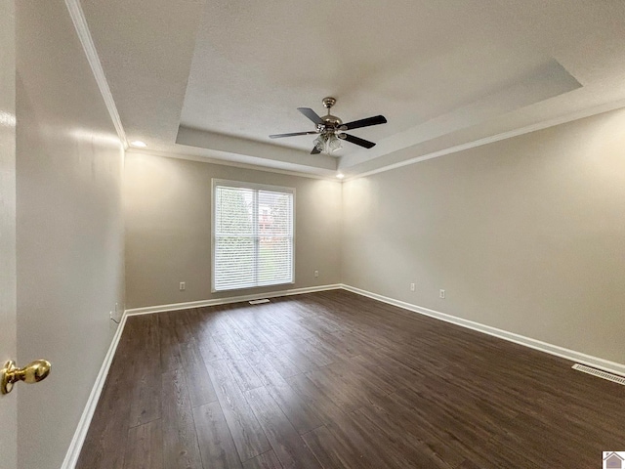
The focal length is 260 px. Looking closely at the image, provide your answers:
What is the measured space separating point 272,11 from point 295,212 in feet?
12.3

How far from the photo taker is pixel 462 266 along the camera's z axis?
368 centimetres

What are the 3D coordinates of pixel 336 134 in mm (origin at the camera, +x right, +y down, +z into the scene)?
(273, -1140, 2957)

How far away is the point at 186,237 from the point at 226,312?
4.58ft

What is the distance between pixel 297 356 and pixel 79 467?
5.63 ft

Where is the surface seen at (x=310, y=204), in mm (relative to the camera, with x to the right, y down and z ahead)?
(-52, -637, 5551)

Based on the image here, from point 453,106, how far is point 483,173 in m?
1.00

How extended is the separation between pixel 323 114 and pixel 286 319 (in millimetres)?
2886

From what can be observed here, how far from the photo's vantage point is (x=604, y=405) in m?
1.99

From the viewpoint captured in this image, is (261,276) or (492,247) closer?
(492,247)

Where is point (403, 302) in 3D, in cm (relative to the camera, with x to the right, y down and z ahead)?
(159, 118, 452)

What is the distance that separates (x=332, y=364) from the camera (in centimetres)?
256

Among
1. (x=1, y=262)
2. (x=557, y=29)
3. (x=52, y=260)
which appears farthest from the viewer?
(x=557, y=29)

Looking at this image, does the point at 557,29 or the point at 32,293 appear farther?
the point at 557,29

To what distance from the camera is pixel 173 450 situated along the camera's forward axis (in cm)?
154

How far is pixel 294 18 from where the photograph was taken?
1.82 meters

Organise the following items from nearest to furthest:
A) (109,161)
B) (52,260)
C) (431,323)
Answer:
(52,260)
(109,161)
(431,323)

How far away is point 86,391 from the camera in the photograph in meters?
1.76

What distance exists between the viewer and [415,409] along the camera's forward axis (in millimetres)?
1913

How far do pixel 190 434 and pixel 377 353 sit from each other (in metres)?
1.87

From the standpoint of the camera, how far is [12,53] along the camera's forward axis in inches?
25.5

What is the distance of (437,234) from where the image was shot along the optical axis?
3.99 metres

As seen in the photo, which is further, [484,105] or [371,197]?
[371,197]
